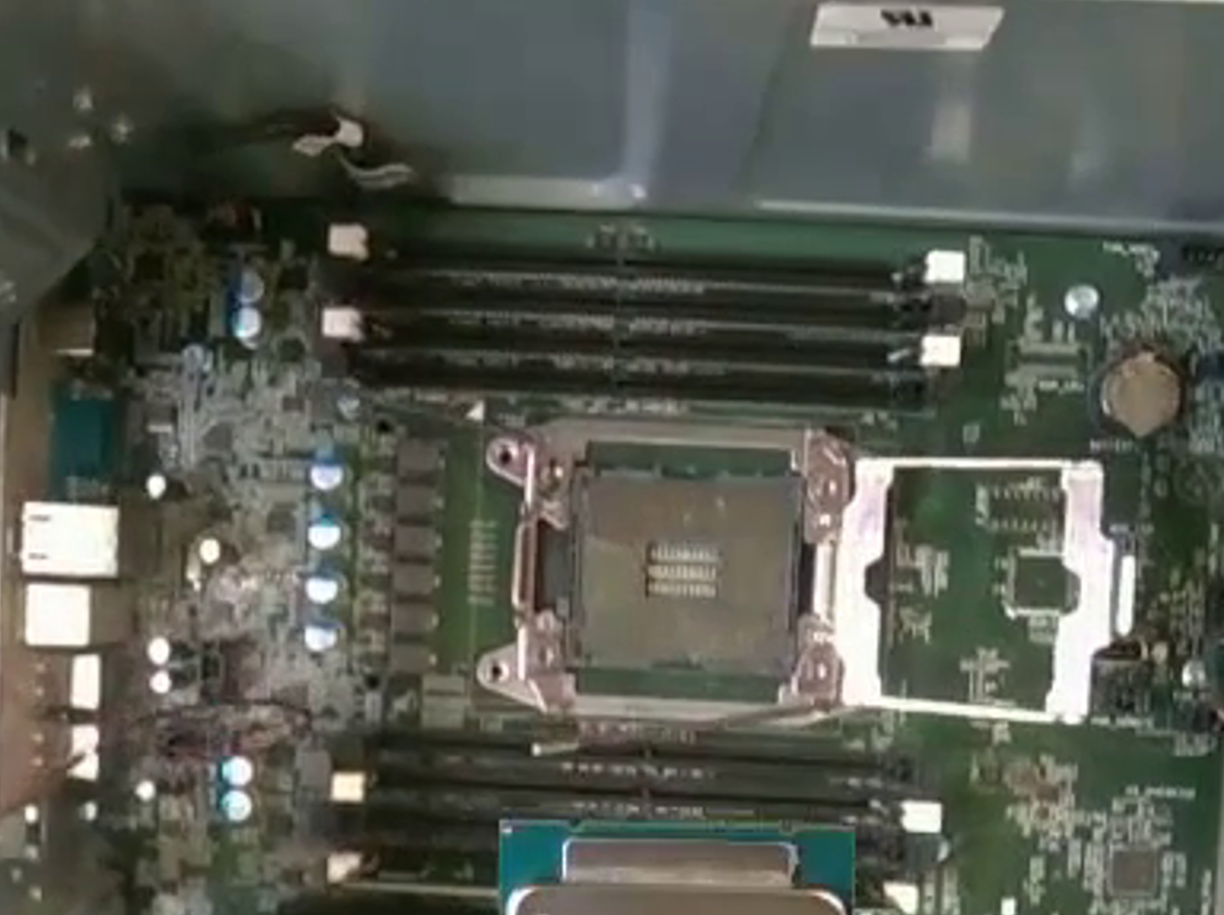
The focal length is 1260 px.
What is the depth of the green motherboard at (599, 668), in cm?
32.3
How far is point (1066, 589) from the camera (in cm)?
29.7
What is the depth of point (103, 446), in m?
0.32
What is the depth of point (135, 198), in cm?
32.3
